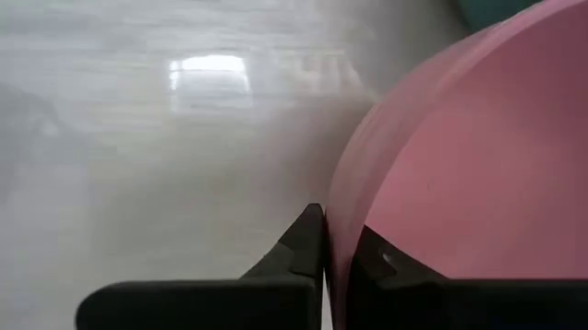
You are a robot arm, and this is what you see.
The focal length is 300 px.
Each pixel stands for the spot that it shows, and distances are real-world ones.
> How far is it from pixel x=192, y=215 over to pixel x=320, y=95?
Approx. 92 mm.
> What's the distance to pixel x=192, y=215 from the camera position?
Approx. 153 mm.
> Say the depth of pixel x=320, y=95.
Approx. 162 mm.
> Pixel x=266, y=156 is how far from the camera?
Approx. 161 mm.
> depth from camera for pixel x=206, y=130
Approx. 151 mm.
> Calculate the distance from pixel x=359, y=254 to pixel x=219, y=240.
Approx. 106 mm.
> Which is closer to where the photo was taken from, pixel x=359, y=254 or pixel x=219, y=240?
Pixel x=359, y=254.
